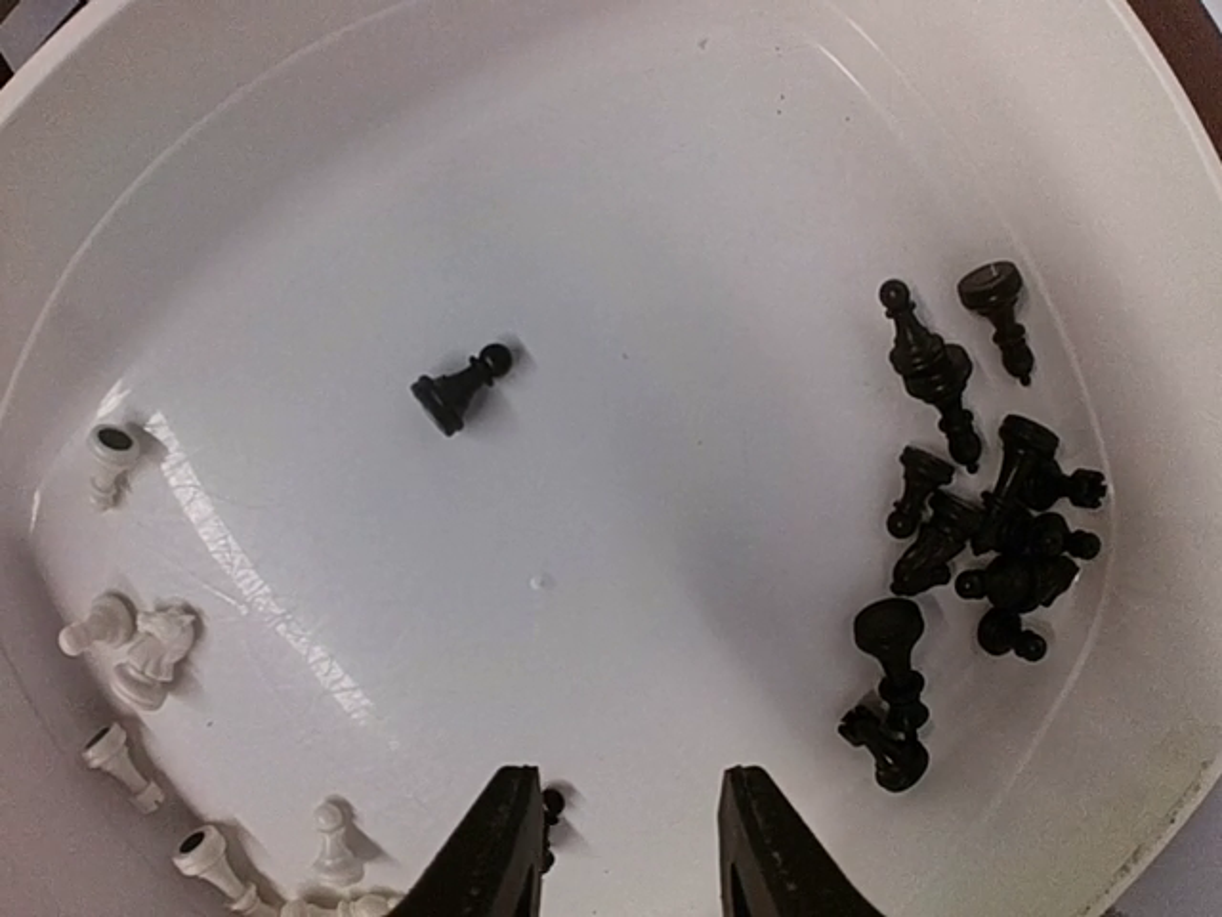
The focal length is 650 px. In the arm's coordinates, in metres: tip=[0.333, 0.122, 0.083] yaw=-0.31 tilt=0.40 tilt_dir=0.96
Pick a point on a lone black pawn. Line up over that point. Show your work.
Lone black pawn: at (459, 394)
Where the gripper would land: (596, 659)
Offset right in the picture ~ -0.031 m
Offset up in the picture ~ 0.068 m
Picture right, in the arm's axes = (cos(yaw), sin(yaw)) = (cos(-0.31), sin(-0.31)) = (0.952, -0.305)
Picture up, in the arm's axes = (-sin(yaw), cos(yaw)) = (0.305, 0.952)
Move = offset right * picture right + offset up * picture up = -0.031 * (0.952, -0.305) + 0.068 * (0.305, 0.952) = (-0.009, 0.074) m
Target = tip + move = (0.333, 0.122) + (-0.009, 0.074) = (0.324, 0.196) m
Length of the move = sqrt((-0.009)**2 + 0.074**2) = 0.075 m
Lined up already (within 0.02 m)? 0.075 >= 0.02, so no
